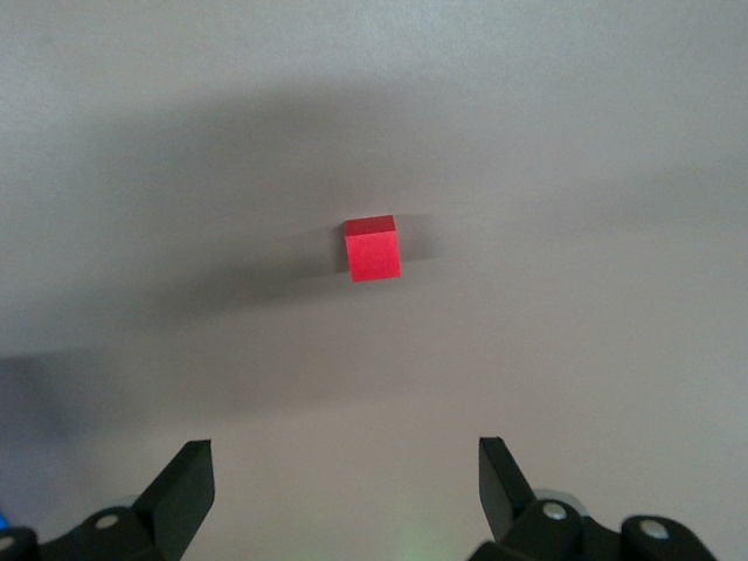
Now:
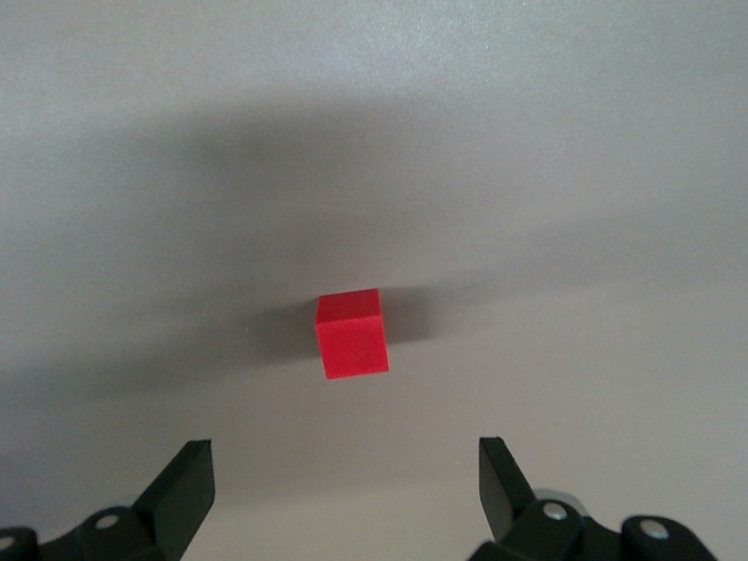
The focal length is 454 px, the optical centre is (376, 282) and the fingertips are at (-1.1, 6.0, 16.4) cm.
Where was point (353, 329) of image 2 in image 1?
[374, 241]
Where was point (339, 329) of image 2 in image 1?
[363, 240]
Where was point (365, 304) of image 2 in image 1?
[383, 225]
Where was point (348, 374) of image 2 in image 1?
[371, 278]
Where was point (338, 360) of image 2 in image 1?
[362, 266]
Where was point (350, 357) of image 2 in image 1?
[372, 263]
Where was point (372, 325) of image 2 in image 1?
[390, 238]
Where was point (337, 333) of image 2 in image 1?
[361, 244]
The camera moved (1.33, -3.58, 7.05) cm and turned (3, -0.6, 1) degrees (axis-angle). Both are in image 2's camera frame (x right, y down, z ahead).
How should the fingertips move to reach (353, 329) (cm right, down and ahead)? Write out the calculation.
Same point in image 1: (374, 241)
Lens distortion: small
With the camera's turn undone = (374, 241) rotated by (-3, 0.6, -1) degrees = (378, 265)
Shift in y = 265 − 329 = -64 px
Pixels from centre = 265 − 282 = -17 px
Depth = (focal length × move down − pixels from centre × move ahead) ÷ shift = (454 × (-3.58) − (-17) × 7.05) ÷ (-64) = (-1625.32 − (-119.85)) ÷ (-64) = -1505.47 ÷ (-64) = 23.5 cm
Right of the camera = (x − centre x) × depth ÷ focal length = (353 − 376) × 23.5 ÷ 454 = -1.2 cm
Down from the camera = (y − centre y) × depth ÷ focal length = (329 − 282) × 23.5 ÷ 454 = 2.4 cm
From the fingertips = (right, down, depth) − fingertips = (-1.2, 2.4, 23.5) − (-1.1, 6.0, 16.4) = (-0.1, -3.6, 7.1) cm
Between the fingers? no
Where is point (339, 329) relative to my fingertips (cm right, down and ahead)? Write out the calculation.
Same point in image 1: (363, 240)
Lens distortion: small
With the camera's turn undone = (363, 240) rotated by (-3, 0.6, -1) degrees = (367, 264)
Shift in y = 264 − 329 = -65 px
Pixels from centre = 264 − 282 = -18 px
Depth = (focal length × move down − pixels from centre × move ahead) ÷ shift = (454 × (-3.58) − (-18) × 7.05) ÷ (-65) = (-1625.32 − (-126.9)) ÷ (-65) = -1498.42 ÷ (-65) = 23.1 cm
Right of the camera = (x − centre x) × depth ÷ focal length = (339 − 376) × 23.1 ÷ 454 = -1.9 cm
Down from the camera = (y − centre y) × depth ÷ focal length = (329 − 282) × 23.1 ÷ 454 = 2.4 cm
From the fingertips = (right, down, depth) − fingertips = (-1.9, 2.4, 23.1) − (-1.1, 6.0, 16.4) = (-0.8, -3.6, 6.7) cm
Between the fingers? no
